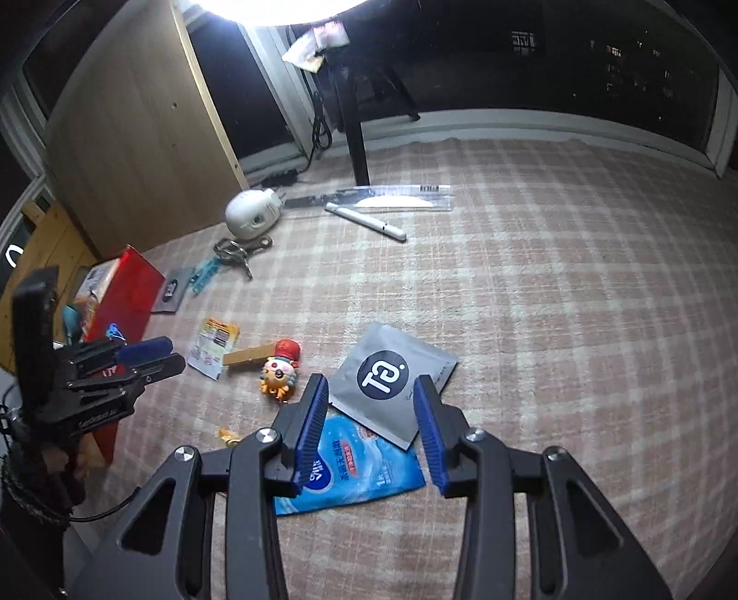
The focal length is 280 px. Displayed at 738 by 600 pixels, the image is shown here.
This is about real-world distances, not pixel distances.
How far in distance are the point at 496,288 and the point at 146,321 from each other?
0.449m

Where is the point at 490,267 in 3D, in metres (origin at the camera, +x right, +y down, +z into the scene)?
(0.103, -0.034, 0.227)

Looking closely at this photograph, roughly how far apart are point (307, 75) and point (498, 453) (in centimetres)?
45.9

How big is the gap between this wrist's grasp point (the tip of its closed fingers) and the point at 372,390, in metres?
0.070

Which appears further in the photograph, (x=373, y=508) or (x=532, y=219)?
(x=532, y=219)

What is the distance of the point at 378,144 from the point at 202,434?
0.438m

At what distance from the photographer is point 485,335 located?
19.8 centimetres

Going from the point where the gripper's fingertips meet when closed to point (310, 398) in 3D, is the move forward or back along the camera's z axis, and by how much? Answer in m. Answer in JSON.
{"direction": "back", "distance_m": 0.031}

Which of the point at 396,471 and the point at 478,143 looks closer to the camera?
the point at 396,471

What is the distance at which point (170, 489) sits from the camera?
50 mm

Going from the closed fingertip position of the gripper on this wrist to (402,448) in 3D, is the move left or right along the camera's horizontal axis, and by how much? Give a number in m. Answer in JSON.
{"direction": "right", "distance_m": 0.021}

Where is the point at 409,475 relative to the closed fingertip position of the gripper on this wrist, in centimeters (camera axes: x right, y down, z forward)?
(2.5, 7.4, 3.2)

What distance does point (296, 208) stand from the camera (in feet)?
1.104

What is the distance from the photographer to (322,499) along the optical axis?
0.164 metres

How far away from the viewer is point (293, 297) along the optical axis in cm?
26.7

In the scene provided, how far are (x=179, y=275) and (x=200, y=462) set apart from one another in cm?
37.7

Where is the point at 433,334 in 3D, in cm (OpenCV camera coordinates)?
(4.9, 2.1, 21.2)

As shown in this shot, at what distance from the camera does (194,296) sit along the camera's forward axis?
12.53 inches

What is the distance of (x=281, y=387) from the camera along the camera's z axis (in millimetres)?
208

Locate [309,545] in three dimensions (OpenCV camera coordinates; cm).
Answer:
(-4.4, 17.3, 14.8)

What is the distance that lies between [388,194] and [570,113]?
0.365 m

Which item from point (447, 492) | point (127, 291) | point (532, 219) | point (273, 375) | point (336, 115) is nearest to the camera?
point (447, 492)

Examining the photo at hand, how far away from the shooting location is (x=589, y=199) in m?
0.234

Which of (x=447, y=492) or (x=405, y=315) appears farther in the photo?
(x=405, y=315)

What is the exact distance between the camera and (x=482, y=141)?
32.8cm

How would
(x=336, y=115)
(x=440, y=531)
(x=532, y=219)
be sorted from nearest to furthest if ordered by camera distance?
1. (x=440, y=531)
2. (x=532, y=219)
3. (x=336, y=115)

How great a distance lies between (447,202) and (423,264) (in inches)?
3.45
